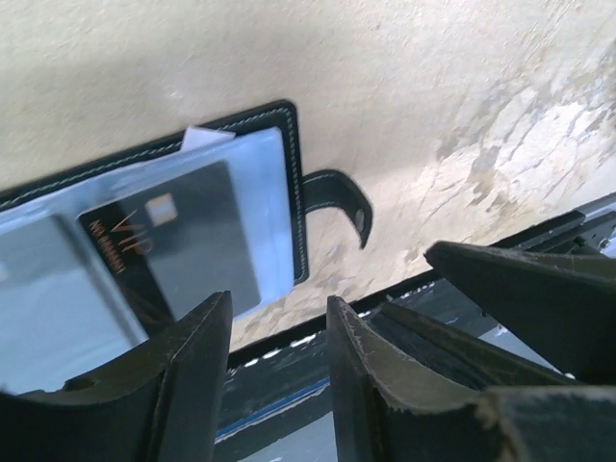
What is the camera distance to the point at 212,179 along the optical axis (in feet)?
0.505

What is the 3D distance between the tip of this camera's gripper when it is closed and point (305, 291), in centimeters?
9.6

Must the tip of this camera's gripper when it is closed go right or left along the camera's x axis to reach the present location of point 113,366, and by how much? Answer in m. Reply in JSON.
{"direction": "left", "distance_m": 0.028}

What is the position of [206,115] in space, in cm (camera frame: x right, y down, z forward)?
(-3.7, -4.1, 14.9)

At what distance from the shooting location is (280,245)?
0.637ft

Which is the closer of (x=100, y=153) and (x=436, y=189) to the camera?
(x=100, y=153)

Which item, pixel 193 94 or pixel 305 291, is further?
pixel 305 291

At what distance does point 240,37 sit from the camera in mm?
139

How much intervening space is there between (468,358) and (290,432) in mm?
240

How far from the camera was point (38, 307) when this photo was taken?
146 millimetres

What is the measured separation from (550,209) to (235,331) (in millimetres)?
302

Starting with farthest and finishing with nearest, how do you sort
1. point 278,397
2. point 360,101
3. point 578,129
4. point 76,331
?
1. point 578,129
2. point 278,397
3. point 360,101
4. point 76,331

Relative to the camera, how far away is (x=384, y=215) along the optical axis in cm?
24.1

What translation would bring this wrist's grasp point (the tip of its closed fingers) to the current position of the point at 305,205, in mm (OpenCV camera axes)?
(10, -38, 47)

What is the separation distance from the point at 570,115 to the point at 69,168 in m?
0.312

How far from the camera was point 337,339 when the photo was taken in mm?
113

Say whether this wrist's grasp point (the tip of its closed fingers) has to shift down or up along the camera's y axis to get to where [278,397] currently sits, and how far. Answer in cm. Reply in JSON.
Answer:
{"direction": "down", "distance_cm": 9.1}

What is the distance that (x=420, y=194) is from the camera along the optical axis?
0.819 feet

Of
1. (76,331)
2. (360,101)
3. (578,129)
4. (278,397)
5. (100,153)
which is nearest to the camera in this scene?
(100,153)

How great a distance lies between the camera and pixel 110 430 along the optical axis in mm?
51

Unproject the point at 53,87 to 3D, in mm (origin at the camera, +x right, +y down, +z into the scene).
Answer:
(-74, -42, 118)

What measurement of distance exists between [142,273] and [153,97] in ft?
0.220

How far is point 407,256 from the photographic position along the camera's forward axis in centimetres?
28.4

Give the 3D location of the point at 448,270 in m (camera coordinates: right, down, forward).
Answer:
(0.058, 0.017, 0.174)

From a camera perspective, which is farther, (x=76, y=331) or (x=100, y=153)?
(x=76, y=331)

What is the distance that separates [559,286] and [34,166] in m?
0.178

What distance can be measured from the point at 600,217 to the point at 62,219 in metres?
0.500
